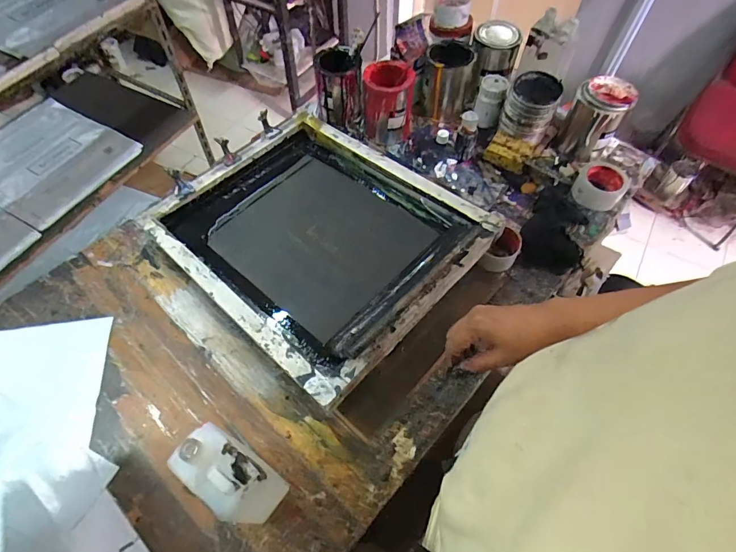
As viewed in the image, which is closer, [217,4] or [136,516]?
[136,516]

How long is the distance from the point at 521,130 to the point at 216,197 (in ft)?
2.26

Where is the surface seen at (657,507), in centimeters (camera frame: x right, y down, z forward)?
(14.4, 11.6, 20.6)

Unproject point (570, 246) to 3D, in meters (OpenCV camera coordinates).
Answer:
(0.402, -0.060, 0.818)

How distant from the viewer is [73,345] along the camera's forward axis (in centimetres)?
72.6

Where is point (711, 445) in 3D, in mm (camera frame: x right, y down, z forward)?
(174, 86, 209)

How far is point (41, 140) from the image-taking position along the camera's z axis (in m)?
1.52

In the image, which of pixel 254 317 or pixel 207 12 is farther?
pixel 207 12

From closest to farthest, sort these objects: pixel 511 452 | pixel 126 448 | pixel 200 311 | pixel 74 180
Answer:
1. pixel 511 452
2. pixel 126 448
3. pixel 200 311
4. pixel 74 180

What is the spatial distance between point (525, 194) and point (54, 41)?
51.59 inches

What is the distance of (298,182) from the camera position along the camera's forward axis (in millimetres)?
905

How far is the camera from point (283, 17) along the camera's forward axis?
192.3cm

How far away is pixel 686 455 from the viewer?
214 mm

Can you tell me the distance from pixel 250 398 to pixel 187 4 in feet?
7.17

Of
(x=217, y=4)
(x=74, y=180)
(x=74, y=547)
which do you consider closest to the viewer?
(x=74, y=547)

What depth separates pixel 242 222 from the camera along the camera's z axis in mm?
851

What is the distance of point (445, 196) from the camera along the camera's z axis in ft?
2.62

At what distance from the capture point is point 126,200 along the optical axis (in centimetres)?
195.2

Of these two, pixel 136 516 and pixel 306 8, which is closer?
pixel 136 516

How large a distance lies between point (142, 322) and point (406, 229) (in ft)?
1.72

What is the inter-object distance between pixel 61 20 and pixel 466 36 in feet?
3.78

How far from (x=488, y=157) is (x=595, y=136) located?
0.24 meters

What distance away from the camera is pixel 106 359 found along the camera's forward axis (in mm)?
718
